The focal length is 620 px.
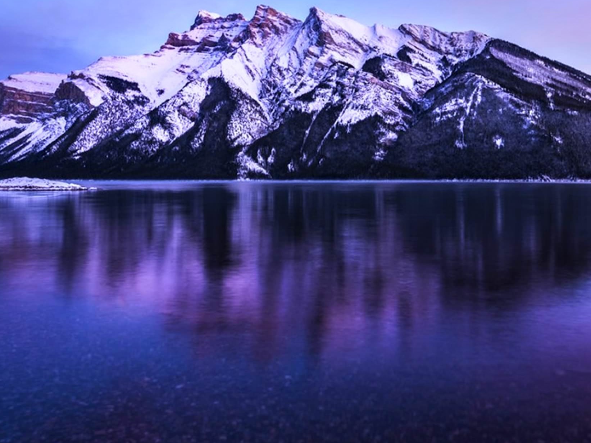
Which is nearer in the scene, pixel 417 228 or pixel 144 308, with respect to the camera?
pixel 144 308

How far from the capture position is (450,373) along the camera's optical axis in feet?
56.3

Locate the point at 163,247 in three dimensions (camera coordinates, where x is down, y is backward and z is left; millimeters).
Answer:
(1840, -46427, 9675)

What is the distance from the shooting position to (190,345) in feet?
67.1

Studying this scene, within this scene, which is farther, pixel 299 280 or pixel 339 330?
pixel 299 280

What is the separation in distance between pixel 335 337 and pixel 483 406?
23.1ft

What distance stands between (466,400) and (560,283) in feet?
57.3

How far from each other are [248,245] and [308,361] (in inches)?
1170

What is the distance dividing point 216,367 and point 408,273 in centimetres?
1789

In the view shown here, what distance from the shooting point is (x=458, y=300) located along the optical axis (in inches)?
1041

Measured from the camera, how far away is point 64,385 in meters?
16.8

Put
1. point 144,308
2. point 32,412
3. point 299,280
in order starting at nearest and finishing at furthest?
1. point 32,412
2. point 144,308
3. point 299,280

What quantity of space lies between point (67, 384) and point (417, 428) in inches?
361

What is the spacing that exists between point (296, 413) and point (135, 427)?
11.6 ft

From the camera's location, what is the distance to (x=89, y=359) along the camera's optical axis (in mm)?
18989

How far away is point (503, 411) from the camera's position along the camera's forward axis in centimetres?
1435

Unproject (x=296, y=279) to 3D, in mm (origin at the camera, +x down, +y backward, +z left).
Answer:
(2962, -32503, -139)

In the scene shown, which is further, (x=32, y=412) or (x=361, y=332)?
(x=361, y=332)

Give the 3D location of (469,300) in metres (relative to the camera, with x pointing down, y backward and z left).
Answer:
(3.35, -26.39, -7.46)

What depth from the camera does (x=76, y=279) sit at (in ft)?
107

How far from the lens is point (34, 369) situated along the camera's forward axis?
18.1m

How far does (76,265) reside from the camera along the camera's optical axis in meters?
37.3

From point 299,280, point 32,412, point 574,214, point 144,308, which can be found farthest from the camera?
point 574,214
